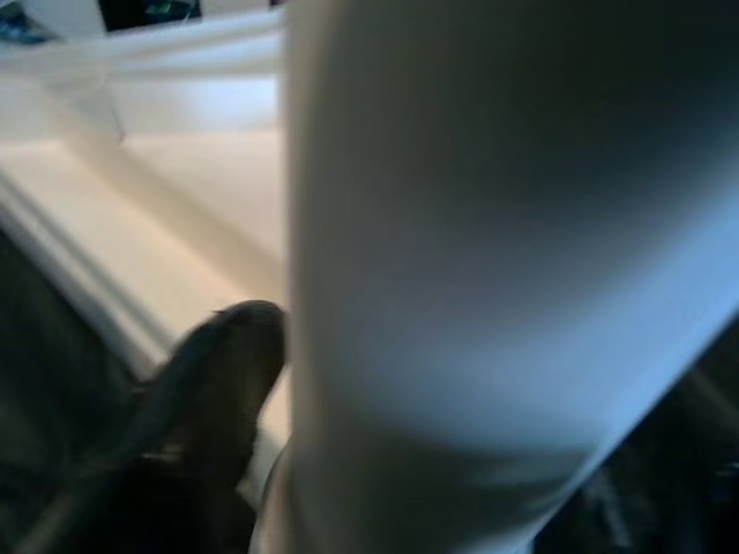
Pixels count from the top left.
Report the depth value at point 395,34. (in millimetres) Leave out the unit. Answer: 57
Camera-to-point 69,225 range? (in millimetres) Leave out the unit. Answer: 213
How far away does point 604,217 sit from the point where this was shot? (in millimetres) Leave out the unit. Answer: 53
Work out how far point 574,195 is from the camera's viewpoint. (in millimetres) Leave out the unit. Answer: 53
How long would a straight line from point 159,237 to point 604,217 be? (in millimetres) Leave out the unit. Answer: 201
